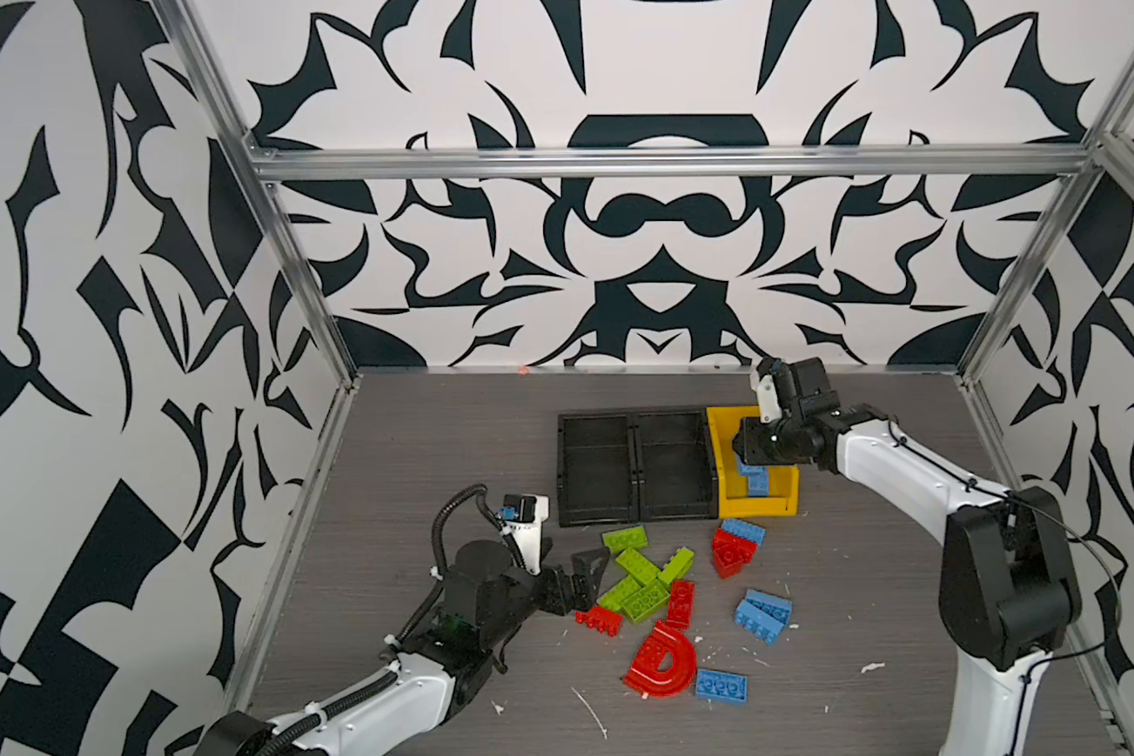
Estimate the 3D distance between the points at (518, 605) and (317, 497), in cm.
53.0
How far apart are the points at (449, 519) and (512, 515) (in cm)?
13.9
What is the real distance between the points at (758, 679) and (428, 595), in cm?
46.2
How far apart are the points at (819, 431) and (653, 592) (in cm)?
35.4
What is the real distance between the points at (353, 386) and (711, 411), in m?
0.681
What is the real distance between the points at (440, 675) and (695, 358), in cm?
82.0
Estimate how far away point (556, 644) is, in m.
0.907
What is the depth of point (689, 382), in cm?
128.8
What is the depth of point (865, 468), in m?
0.683
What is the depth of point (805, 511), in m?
1.041
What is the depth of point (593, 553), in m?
0.796
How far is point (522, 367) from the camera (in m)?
1.281
